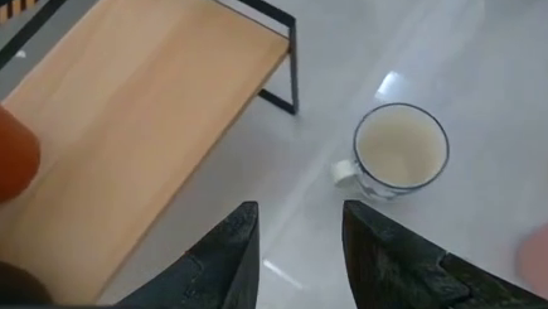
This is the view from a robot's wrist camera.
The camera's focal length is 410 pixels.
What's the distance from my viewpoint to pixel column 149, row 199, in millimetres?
331
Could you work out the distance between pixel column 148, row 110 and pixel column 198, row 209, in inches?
6.3
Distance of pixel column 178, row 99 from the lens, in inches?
14.1
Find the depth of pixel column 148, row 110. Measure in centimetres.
35.8
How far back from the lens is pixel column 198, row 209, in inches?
18.8
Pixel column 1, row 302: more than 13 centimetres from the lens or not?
yes
